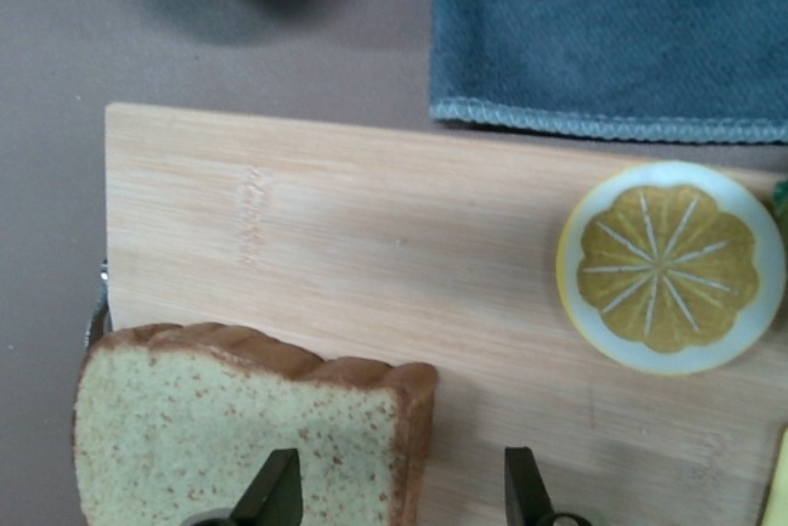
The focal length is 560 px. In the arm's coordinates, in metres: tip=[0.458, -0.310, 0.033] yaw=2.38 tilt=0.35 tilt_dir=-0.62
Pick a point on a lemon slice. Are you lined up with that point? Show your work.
Lemon slice: pixel (671, 267)
Going straight down, the gripper lands at: (415, 453)
Offset right in the picture ~ 0.072 m
Offset up in the picture ~ 0.061 m
Picture right, in the arm's axes = (cos(yaw), sin(yaw)) = (cos(2.38), sin(2.38)) = (-0.724, 0.690)
Picture up, in the arm's axes = (-sin(yaw), cos(yaw)) = (-0.690, -0.724)
Move = offset right * picture right + offset up * picture up = 0.072 * (-0.724, 0.690) + 0.061 * (-0.690, -0.724) = (-0.094, 0.006) m
Target = tip + move = (0.458, -0.310) + (-0.094, 0.006) = (0.364, -0.304) m
Length of the move = sqrt((-0.094)**2 + 0.006**2) = 0.094 m
Lined up (within 0.02 m)? 0.094 >= 0.02, so no
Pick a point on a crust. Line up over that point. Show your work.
Crust: pixel (414, 467)
Going straight down, the gripper lands at: (415, 453)
Offset right in the picture ~ -0.002 m
Offset up in the picture ~ -0.008 m
Picture right, in the arm's axes = (cos(yaw), sin(yaw)) = (cos(2.38), sin(2.38)) = (-0.724, 0.690)
Picture up, in the arm's axes = (-sin(yaw), cos(yaw)) = (-0.690, -0.724)
Move = offset right * picture right + offset up * picture up = -0.002 * (-0.724, 0.690) + (-0.008) * (-0.690, -0.724) = (0.007, 0.004) m
Target = tip + move = (0.458, -0.310) + (0.007, 0.004) = (0.465, -0.306) m
Length of the move = sqrt(0.007**2 + 0.004**2) = 0.008 m
Lined up to begin with (within 0.02 m)? 0.008 < 0.02, so yes
